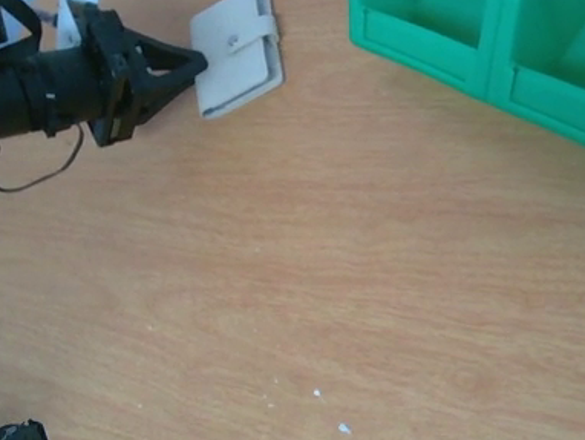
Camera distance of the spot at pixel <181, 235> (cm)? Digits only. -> 50.0
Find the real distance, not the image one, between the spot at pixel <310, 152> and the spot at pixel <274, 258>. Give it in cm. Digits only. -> 8.4
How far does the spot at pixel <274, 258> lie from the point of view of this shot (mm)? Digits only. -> 441
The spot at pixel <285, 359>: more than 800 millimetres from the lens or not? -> No
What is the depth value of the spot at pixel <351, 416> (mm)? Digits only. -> 370
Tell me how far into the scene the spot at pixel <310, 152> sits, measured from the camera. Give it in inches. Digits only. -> 17.9
